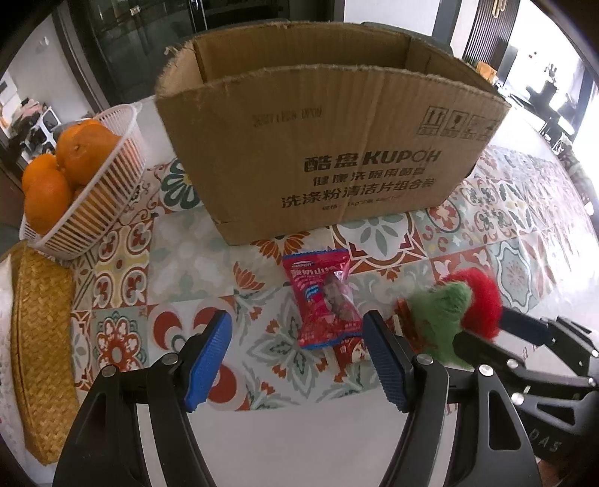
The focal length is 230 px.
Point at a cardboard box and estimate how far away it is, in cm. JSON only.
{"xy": [294, 127], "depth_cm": 10.0}
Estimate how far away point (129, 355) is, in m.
0.165
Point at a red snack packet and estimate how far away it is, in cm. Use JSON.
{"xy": [329, 313], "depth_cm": 15.9}
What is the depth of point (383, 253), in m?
0.202
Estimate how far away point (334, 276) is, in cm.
16.9
